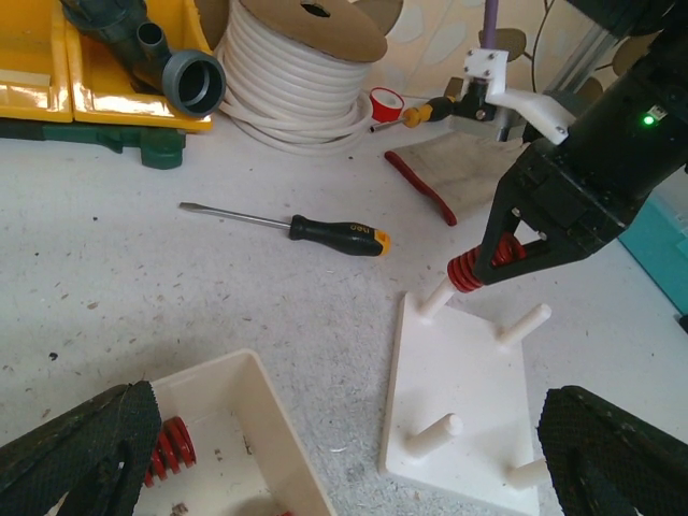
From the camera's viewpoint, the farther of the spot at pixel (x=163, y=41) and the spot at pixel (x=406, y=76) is the spot at pixel (x=406, y=76).
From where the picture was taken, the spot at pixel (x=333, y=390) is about 32 cm away.
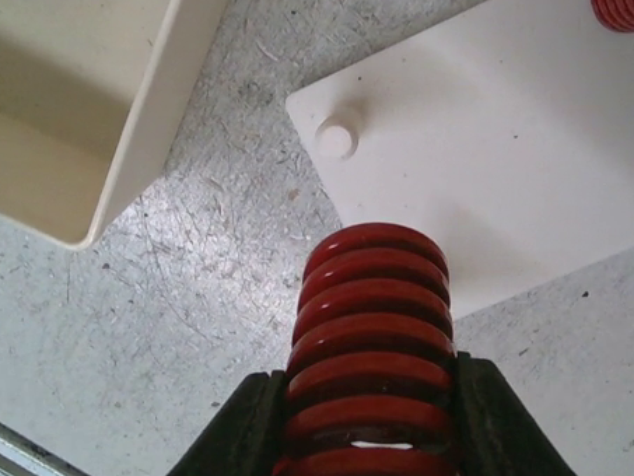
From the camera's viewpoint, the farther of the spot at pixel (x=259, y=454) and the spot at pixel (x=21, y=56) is the spot at pixel (x=21, y=56).
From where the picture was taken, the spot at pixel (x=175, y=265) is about 26 cm away.
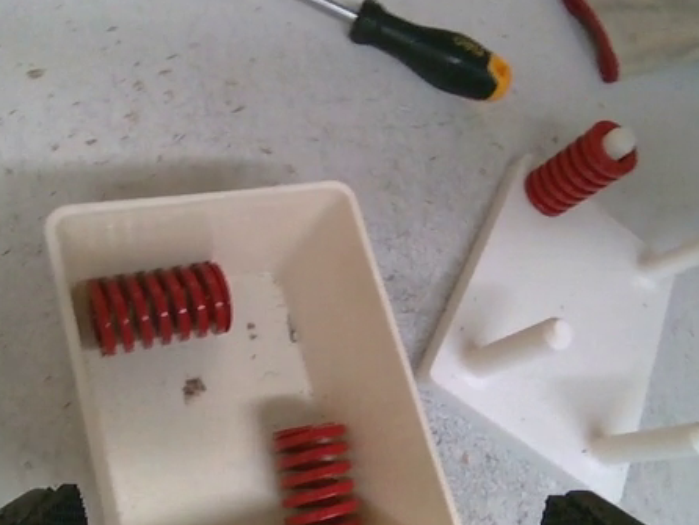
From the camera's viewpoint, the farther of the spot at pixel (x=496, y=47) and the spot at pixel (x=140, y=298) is the spot at pixel (x=496, y=47).
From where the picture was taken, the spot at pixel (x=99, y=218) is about 20 cm away.
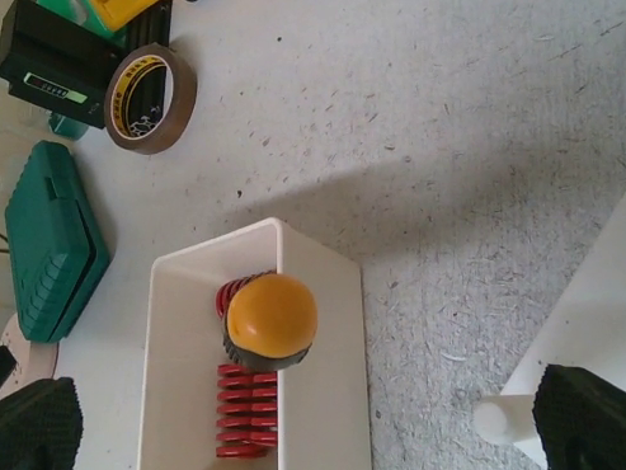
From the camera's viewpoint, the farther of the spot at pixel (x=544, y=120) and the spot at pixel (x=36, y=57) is the spot at pixel (x=36, y=57).
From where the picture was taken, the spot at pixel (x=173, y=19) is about 50 cm away.
